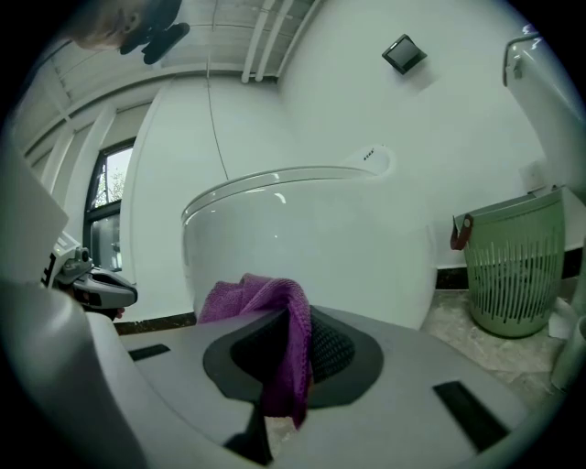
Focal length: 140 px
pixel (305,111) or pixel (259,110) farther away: pixel (259,110)
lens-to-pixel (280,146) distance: 1.20 m
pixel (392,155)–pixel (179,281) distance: 1.20 m
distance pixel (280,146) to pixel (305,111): 0.41 m
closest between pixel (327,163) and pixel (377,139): pixel (377,139)
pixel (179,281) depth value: 0.71 m
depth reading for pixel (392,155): 0.29 m
